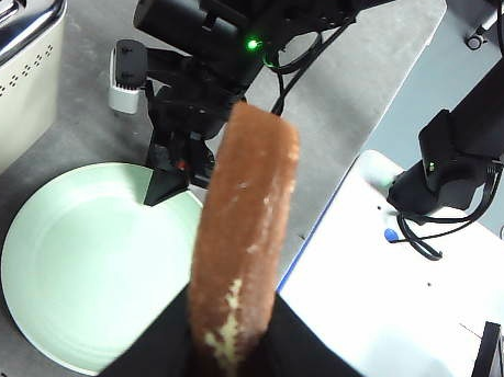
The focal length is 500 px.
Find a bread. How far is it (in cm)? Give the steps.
Position in the image: (244, 189)
Edge pixels: (193, 258), (277, 273)
Apparent span = sqrt((277 - 193)^2 + (273 - 258)^2) = 85 px
Actual span ≈ 1.5 cm
Depth = focal length * actual span / apparent span = 500 * 1.5 / 85 = 8.8 cm
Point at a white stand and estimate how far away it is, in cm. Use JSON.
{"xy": [384, 265], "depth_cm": 58.3}
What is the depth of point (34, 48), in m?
0.37
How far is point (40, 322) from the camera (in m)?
0.42
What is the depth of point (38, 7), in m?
0.36
